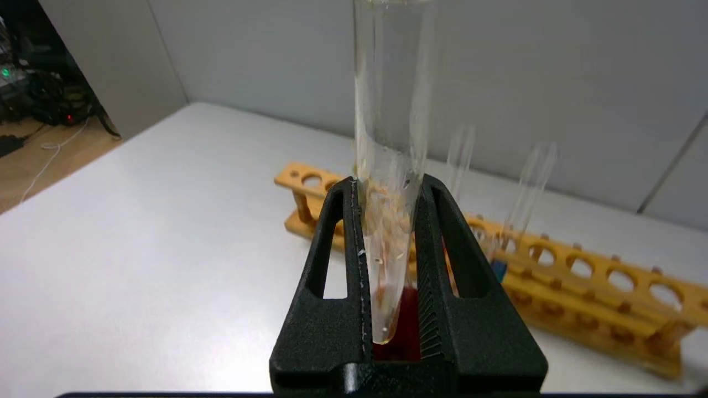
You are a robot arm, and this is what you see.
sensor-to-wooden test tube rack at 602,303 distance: 34.7 cm.
